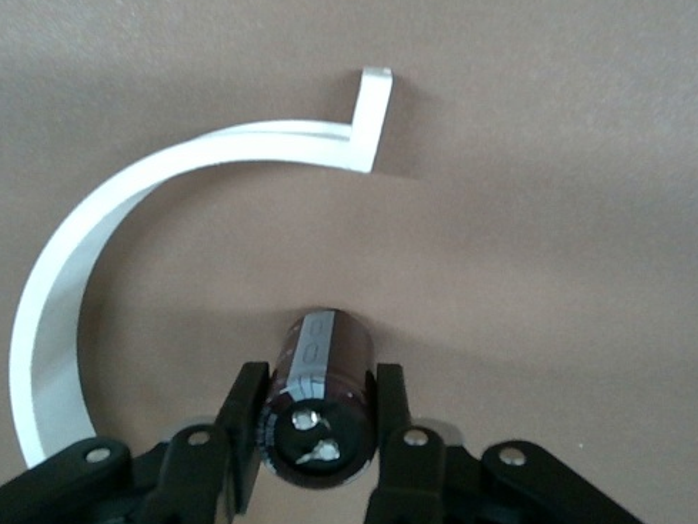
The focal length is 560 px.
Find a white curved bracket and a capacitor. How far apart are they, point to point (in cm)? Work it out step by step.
White curved bracket: pixel (44, 383), depth ≈ 16.3 cm
Capacitor: pixel (317, 419), depth ≈ 13.2 cm
Offset in the image plane ≈ 8.3 cm
Depth offset = 16.3 − 13.2 = 3.1 cm
Distance = √(offset in the image plane² + depth offset²) = √(8.3² + 3.1²) = 8.9 cm
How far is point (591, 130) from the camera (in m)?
0.16
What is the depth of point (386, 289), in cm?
17.2
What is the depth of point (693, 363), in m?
0.17
